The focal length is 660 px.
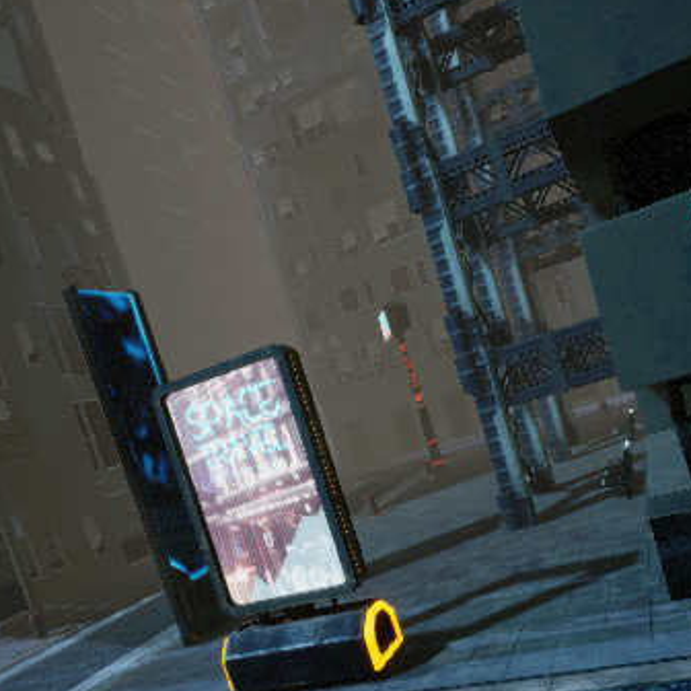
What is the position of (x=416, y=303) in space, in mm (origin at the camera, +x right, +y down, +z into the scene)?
(3723, -1882, 33847)

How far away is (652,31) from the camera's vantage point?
5.77 metres

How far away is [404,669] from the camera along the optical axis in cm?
598

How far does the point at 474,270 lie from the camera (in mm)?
13100

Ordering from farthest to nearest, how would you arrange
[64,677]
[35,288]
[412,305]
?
[412,305]
[35,288]
[64,677]

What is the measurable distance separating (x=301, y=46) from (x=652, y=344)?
118 ft

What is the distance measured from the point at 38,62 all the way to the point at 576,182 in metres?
24.5

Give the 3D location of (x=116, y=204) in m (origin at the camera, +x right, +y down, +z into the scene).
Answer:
(-16.57, -9.74, 53.30)

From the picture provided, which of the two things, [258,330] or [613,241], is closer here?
[613,241]

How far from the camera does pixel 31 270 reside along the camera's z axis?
20.7 meters

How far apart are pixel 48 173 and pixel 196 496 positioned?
63.1 ft

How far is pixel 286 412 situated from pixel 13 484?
140 feet

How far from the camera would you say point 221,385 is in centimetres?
5413

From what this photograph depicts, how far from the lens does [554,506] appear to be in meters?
11.0

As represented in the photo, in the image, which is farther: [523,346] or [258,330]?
[258,330]

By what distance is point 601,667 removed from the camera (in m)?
4.75

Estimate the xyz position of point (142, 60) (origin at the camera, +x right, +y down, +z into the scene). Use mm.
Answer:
(-16007, -22321, 60836)

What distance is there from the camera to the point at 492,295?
1293 cm

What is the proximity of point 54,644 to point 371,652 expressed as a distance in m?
10.0

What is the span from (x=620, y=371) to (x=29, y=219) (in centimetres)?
2028

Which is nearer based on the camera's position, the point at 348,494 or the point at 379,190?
the point at 348,494

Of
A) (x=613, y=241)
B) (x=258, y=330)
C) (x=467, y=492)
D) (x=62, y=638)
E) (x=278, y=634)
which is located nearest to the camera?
(x=613, y=241)

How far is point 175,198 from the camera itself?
5830 cm
